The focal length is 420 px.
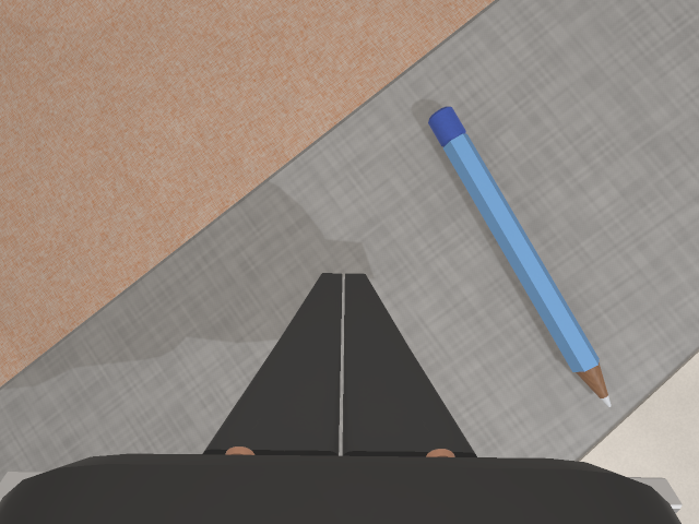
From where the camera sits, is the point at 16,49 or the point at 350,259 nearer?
the point at 350,259

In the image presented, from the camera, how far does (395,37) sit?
0.879 meters

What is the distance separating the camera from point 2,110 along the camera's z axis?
0.995 m

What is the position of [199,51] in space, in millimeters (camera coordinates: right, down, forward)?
(-332, -465, 935)

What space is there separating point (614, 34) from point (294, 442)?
0.599ft

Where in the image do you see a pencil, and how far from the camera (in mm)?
(519, 250), 154 mm

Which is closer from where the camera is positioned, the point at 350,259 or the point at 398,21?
the point at 350,259

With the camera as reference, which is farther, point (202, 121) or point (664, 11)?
point (202, 121)

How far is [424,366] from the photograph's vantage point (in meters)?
0.167

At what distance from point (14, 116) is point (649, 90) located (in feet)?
4.116

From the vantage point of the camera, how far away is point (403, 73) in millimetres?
171

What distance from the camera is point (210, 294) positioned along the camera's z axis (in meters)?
0.179

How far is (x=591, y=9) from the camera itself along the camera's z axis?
16.2cm

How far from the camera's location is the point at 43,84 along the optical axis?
0.983 meters

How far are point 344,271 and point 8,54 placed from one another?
125.2 cm

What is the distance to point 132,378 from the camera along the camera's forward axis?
0.599ft

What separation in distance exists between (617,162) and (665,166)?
17mm

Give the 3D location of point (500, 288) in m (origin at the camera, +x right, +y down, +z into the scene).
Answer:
(0.059, 0.010, 0.164)
